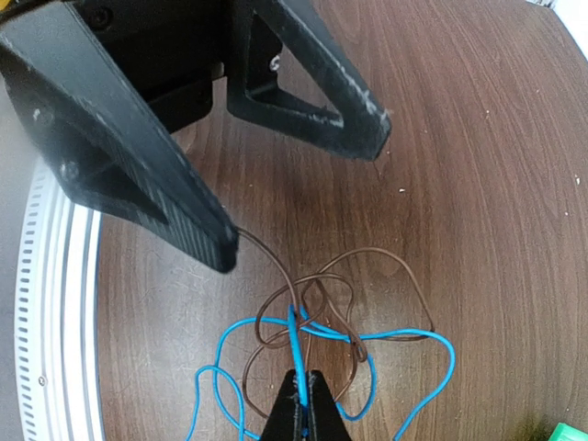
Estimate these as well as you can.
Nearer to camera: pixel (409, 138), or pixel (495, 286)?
pixel (495, 286)

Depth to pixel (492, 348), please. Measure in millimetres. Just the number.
220

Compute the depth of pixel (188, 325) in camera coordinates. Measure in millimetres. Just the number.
238

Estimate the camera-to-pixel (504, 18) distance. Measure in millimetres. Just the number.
340

